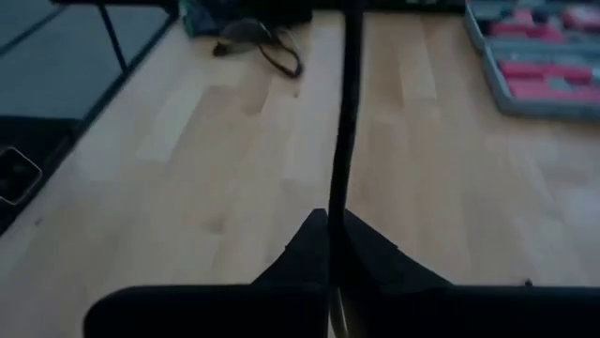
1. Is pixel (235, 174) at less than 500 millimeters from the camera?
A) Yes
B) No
A) Yes
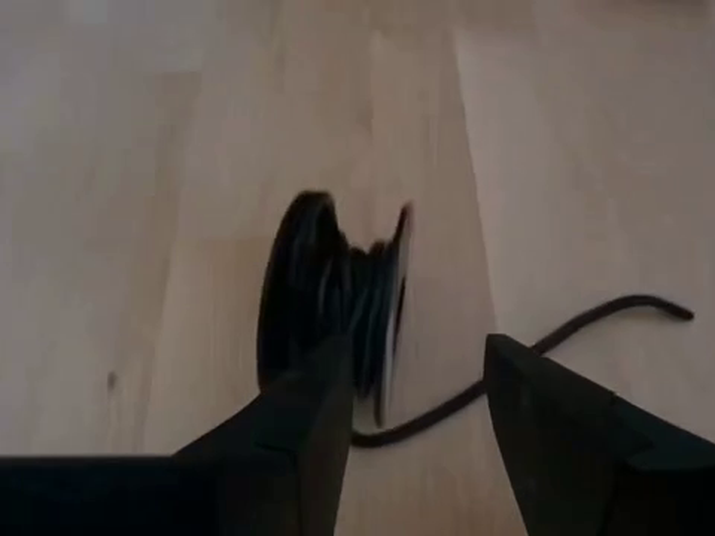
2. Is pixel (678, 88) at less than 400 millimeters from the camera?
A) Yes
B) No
A) Yes
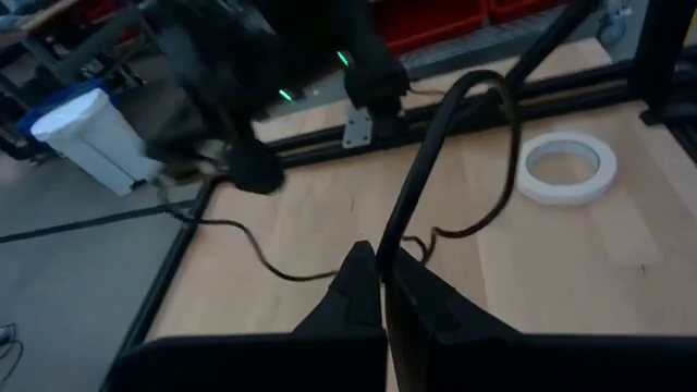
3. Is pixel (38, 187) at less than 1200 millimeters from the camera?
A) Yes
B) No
B) No
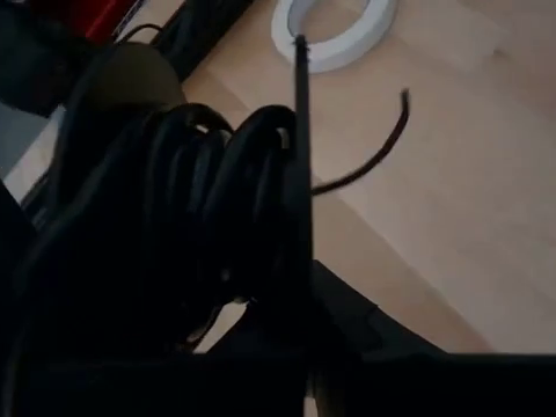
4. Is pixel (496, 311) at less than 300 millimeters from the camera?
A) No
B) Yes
B) Yes
